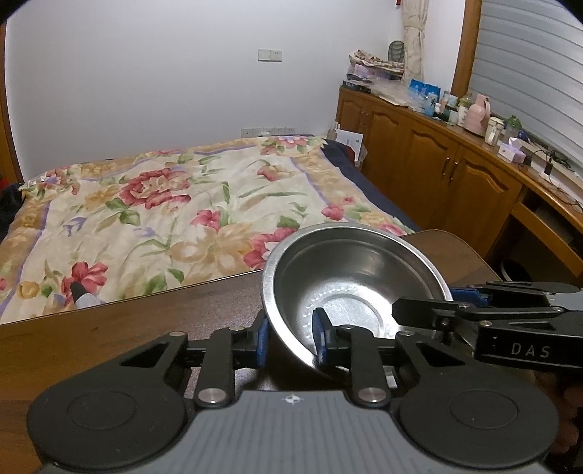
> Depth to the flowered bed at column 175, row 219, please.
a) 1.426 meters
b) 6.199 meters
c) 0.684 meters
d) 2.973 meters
c) 0.684 meters
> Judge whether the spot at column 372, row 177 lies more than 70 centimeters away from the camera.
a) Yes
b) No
a) Yes
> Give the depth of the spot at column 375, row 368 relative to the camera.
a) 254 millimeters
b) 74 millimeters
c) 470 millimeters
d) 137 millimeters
b) 74 millimeters
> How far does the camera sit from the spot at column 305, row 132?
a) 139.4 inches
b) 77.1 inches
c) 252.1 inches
b) 77.1 inches
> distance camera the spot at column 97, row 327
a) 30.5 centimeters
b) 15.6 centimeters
b) 15.6 centimeters
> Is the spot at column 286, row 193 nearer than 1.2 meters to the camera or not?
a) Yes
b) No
a) Yes
